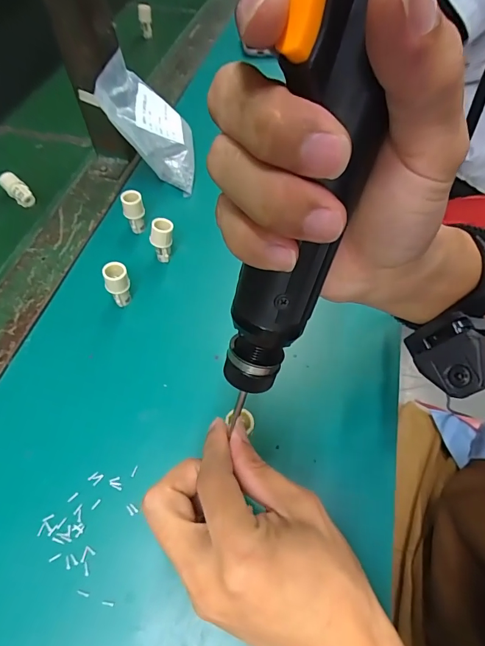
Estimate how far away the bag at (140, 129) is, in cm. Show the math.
Endpoints: (99, 74), (193, 183)
Real size ~ 15.2 cm
Size in pixels = sqrt((193 - 99)**2 + (183 - 74)**2) = 144 px
Focal length ~ 400 px
Depth = focal length * real size / size in pixels = 400 * 15.2 / 144 = 42.2 cm
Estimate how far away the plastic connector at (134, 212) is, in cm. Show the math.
Endpoints: (129, 189), (138, 234)
Real size ~ 4.4 cm
Size in pixels = sqrt((138 - 129)**2 + (234 - 189)**2) = 46 px
Depth = focal length * real size / size in pixels = 400 * 4.4 / 46 = 38.3 cm
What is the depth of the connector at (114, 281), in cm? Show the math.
Endpoints: (112, 261), (122, 307)
Real size ~ 4.0 cm
Size in pixels = sqrt((122 - 112)**2 + (307 - 261)**2) = 47 px
Depth = focal length * real size / size in pixels = 400 * 4.0 / 47 = 34.0 cm
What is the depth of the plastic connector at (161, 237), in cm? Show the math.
Endpoints: (163, 217), (160, 262)
Real size ~ 4.1 cm
Size in pixels = sqrt((163 - 160)**2 + (262 - 217)**2) = 45 px
Depth = focal length * real size / size in pixels = 400 * 4.1 / 45 = 36.4 cm
